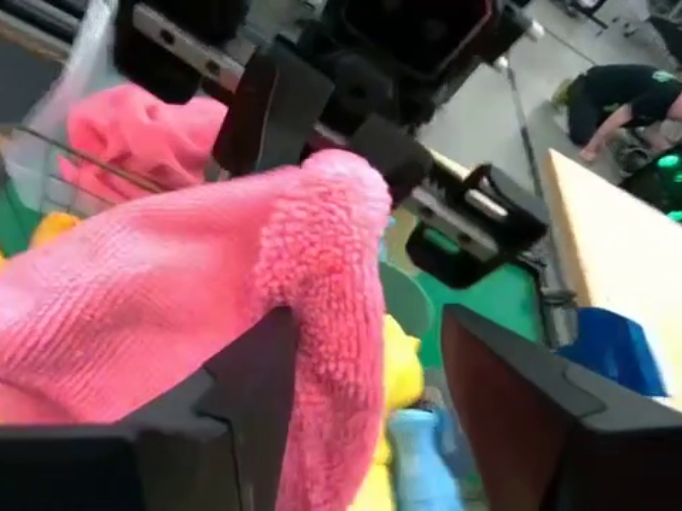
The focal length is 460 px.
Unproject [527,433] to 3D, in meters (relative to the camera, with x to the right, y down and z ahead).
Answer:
(0.028, 0.027, 0.070)

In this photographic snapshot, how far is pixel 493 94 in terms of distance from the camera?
3424 mm

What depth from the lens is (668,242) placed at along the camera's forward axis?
3.771 feet

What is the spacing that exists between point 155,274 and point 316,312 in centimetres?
4.5

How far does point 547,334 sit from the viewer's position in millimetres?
731

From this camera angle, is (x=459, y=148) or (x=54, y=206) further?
(x=459, y=148)

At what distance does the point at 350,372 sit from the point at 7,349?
8.7cm

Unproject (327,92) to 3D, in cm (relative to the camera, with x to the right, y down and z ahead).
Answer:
(-0.5, -5.4, 15.4)

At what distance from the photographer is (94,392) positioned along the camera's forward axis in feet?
0.40

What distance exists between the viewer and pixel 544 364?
75 mm

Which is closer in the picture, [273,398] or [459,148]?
[273,398]

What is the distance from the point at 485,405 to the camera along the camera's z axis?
83 millimetres

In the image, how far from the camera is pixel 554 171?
3.447ft

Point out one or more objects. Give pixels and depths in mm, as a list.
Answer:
- towel (154, 300): 121 mm

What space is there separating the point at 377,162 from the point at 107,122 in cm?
42.1

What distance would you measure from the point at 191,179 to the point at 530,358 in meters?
0.43

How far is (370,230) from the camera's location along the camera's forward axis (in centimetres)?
11.2

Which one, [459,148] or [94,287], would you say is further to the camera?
[459,148]
